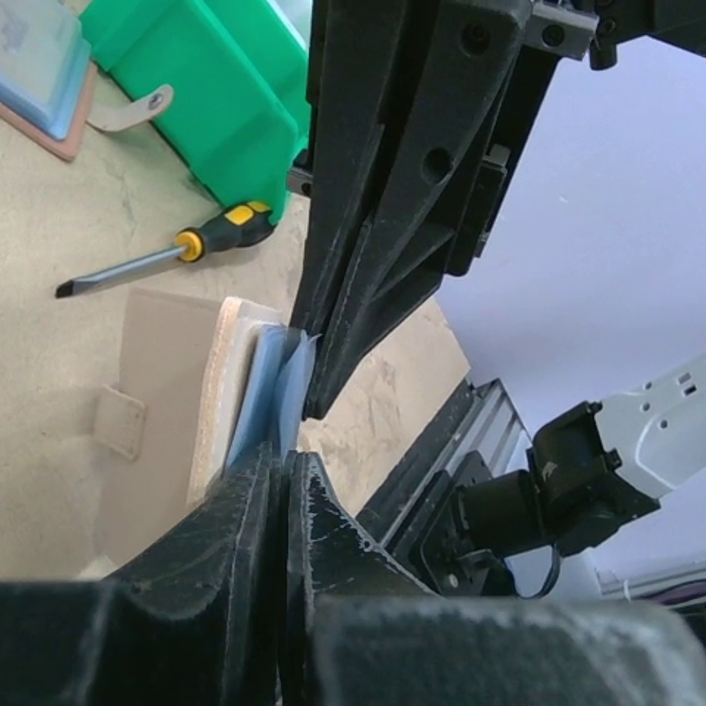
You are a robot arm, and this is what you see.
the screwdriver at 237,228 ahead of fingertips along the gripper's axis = 24.9 cm
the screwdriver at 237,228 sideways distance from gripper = 4.3 cm to the left
